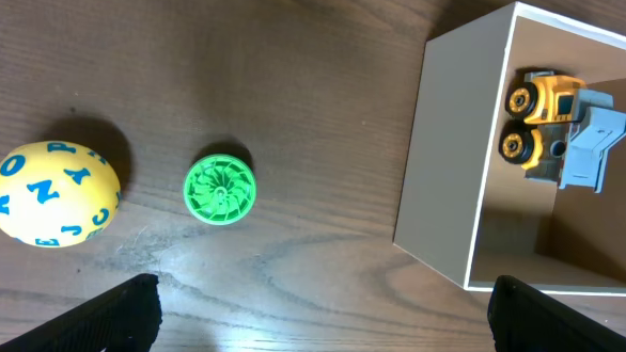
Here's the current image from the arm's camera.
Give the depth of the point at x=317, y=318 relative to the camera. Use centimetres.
I'd say 30.9 centimetres.

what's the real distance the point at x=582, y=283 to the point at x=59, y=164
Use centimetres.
Around 37.7 centimetres, point to point.

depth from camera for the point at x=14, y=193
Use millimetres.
Maybe 187 millimetres.

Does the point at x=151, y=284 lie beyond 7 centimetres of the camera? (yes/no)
Yes

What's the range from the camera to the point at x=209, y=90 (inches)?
10.5 inches.

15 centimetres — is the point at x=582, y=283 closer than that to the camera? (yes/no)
No

